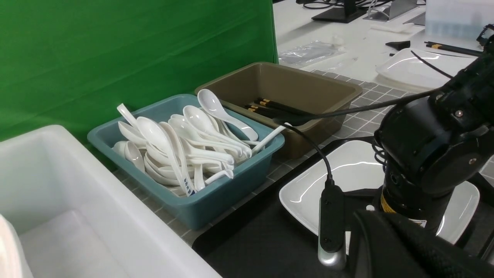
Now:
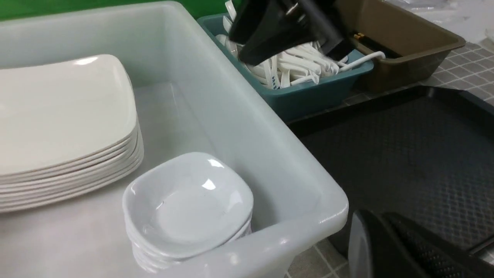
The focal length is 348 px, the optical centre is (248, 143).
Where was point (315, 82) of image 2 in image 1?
[230, 176]
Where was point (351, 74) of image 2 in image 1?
[264, 154]
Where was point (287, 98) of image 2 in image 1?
[204, 201]
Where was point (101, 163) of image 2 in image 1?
out of view
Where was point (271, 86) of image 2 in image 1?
[185, 190]
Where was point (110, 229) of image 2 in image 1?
out of view
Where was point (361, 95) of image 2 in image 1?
[283, 165]
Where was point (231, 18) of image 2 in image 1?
[128, 121]
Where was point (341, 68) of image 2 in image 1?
[254, 148]
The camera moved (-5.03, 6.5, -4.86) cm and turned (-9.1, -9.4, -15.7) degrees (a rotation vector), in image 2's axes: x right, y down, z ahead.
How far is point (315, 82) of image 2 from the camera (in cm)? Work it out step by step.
Match in image 1: (230, 176)
Lens distortion: small
Corrected for the turn = (230, 176) rotated by (9.1, 9.4, 15.7) degrees = (286, 123)
Disparity in y = 123 - 82 = 41 px
Pixels from centre = 123 - 143 = -20 px
Depth = (focal length * move down - pixels from centre * move ahead) / disparity = (348 * 6.5 - (-20) * (-4.86)) / 41 = (2262 - 97.2) / 41 = 2164.8 / 41 = 52.8 cm
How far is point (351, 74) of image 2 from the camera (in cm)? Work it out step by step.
Match in image 1: (264, 154)
Lens distortion: small
Corrected for the turn = (264, 154) rotated by (9.1, 9.4, 15.7) degrees = (326, 111)
Disparity in y = 111 - 74 = 37 px
Pixels from centre = 111 - 143 = -32 px
Depth = (focal length * move down - pixels from centre * move ahead) / disparity = (348 * 6.5 - (-32) * (-4.86)) / 37 = (2262 - 155.52) / 37 = 2106.48 / 37 = 56.9 cm
